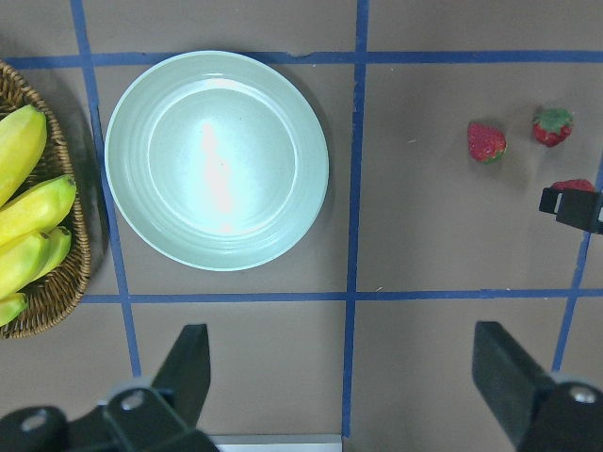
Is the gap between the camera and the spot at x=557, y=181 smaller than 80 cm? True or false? true
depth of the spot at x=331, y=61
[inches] Somewhere near 15.1 in.
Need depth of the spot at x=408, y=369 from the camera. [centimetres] Its depth is about 50.3 cm.
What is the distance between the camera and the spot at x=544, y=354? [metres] The depth is 0.499 m.
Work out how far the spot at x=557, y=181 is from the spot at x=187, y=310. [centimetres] approx 39.6 cm
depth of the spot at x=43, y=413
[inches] It's roughly 3.7 in from the lens.
